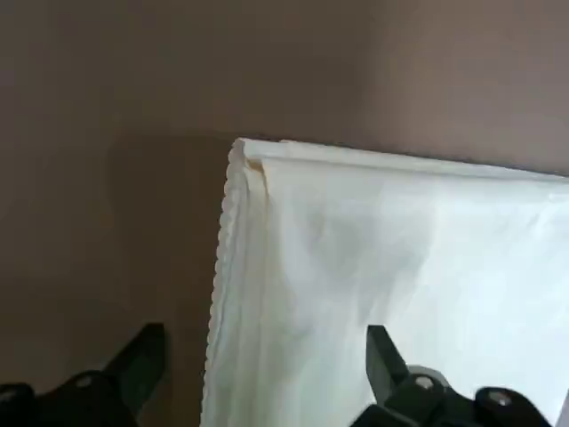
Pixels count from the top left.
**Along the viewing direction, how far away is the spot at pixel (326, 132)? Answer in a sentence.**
The z-distance from the camera to the spot at pixel (326, 132) is 158 mm.

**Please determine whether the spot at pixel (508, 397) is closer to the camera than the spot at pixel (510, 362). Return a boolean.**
true

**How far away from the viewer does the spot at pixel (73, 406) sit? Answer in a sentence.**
The depth of the spot at pixel (73, 406) is 86 mm.

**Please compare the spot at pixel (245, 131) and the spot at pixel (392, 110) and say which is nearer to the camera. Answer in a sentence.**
The spot at pixel (245, 131) and the spot at pixel (392, 110) differ in depth, and the closer of them is the spot at pixel (245, 131).

